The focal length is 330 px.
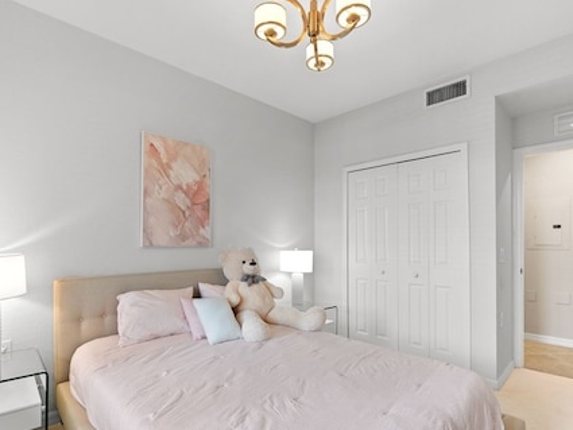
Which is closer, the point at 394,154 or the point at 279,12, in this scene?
the point at 279,12

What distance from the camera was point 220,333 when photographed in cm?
219

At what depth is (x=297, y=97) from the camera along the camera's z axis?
11.9 ft

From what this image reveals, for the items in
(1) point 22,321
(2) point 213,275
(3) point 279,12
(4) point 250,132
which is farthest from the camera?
(4) point 250,132

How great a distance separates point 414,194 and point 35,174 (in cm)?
319

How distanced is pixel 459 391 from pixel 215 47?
9.25 feet

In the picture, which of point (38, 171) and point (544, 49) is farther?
point (544, 49)

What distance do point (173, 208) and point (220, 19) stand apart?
146 cm

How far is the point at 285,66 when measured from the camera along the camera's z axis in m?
3.03

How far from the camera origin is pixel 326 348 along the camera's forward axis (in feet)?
6.63

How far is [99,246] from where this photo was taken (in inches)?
96.3

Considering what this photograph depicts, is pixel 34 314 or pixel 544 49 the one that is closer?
pixel 34 314

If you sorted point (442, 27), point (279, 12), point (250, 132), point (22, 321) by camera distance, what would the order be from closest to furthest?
point (279, 12) < point (22, 321) < point (442, 27) < point (250, 132)

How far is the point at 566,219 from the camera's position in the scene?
162 inches

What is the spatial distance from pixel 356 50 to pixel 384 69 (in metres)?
0.43

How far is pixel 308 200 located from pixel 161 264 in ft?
6.72

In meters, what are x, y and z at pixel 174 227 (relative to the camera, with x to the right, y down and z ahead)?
(-0.96, 0.12, 2.84)

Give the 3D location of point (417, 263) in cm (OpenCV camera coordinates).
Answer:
(131, 50, 332)

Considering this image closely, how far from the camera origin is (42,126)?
2263mm

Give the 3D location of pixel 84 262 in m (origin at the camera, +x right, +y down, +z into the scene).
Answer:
(-1.47, 0.35, 2.37)

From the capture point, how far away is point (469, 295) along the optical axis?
293 centimetres

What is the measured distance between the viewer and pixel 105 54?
260cm

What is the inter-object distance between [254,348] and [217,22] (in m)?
2.25
